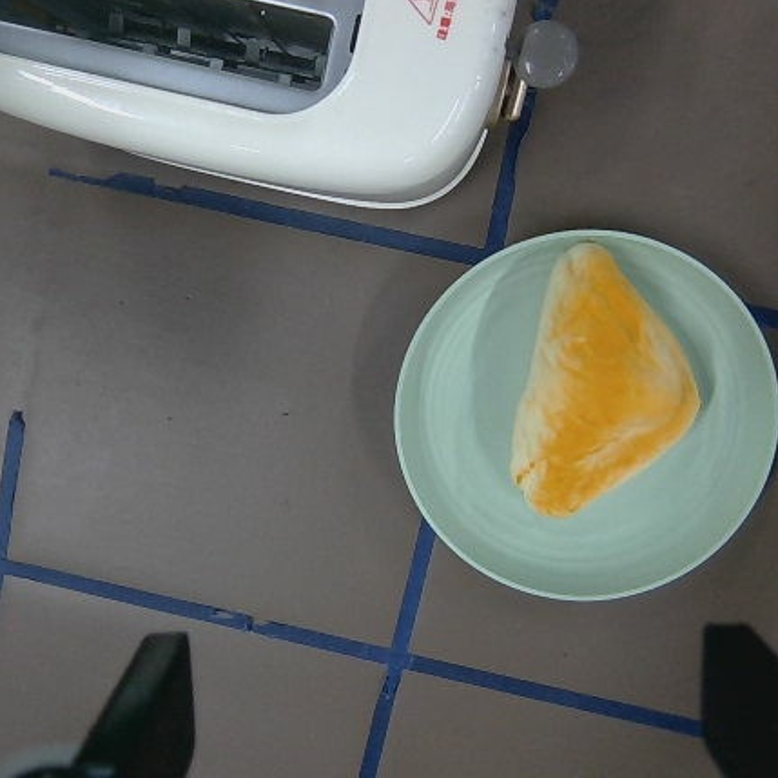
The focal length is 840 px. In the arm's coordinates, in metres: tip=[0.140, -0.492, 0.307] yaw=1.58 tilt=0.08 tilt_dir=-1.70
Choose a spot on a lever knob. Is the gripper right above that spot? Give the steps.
Lever knob: pixel (546, 55)
Going straight down, the gripper lands at: (448, 403)
Error right in the image ~ 0.037 m
Error up in the image ~ 0.151 m
Image right, in the arm's axes = (cos(yaw), sin(yaw)) = (cos(1.58), sin(1.58)) = (-0.009, 1.000)
Image up, in the arm's axes = (-sin(yaw), cos(yaw)) = (-1.000, -0.009)
Move = error right * image right + error up * image up = 0.037 * (-0.009, 1.000) + 0.151 * (-1.000, -0.009) = (-0.151, 0.036) m
Goal = tip + move = (0.140, -0.492) + (-0.151, 0.036) = (-0.011, -0.456) m
Distance to move = sqrt((-0.151)**2 + 0.036**2) = 0.155 m
Lined up (within 0.02 m)? 0.155 >= 0.02, so no
